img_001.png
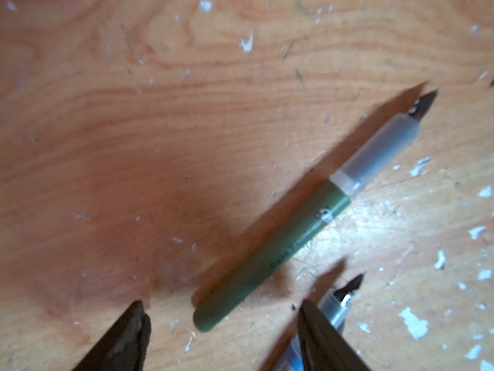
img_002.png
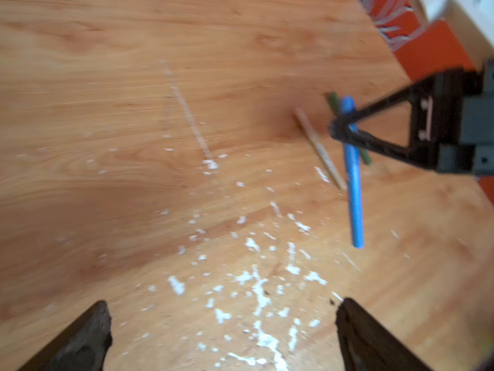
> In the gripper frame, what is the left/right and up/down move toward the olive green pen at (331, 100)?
You point straight at the olive green pen at (331, 100) after moving 20.5 centimeters to the right and 2.3 centimeters up.
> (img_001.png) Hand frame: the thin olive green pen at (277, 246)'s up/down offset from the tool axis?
To bring the jaws onto the thin olive green pen at (277, 246) vertically in the wrist view, the gripper should travel 2.5 centimeters up.
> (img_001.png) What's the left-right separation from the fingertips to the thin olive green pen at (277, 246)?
Measured left/right from the fingertips, the thin olive green pen at (277, 246) sits 2.4 centimeters to the right.
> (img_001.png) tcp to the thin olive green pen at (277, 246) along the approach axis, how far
The forward offset of the thin olive green pen at (277, 246) from the gripper's fingertips along the approach axis is 0.9 centimeters.
